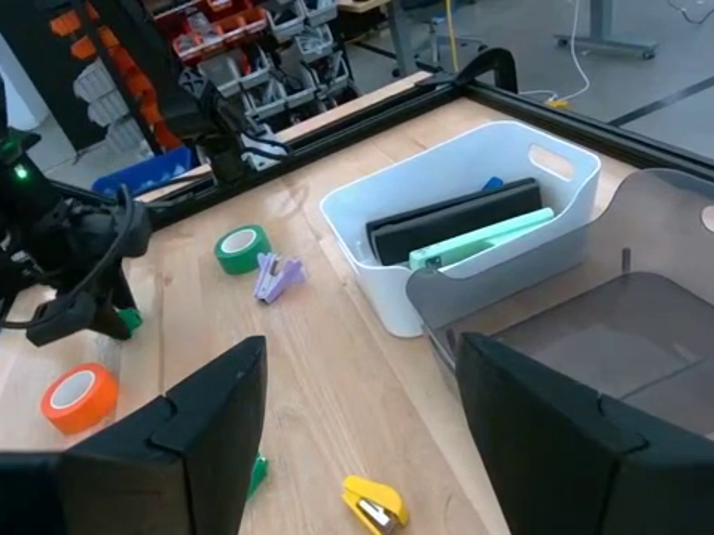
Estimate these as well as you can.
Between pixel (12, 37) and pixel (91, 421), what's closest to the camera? Pixel (91, 421)
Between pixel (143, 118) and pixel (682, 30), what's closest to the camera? Pixel (143, 118)
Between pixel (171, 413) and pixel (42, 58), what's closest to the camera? Pixel (171, 413)
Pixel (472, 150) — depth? Approximately 45 cm
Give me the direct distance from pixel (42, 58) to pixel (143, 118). Approximately 201 cm
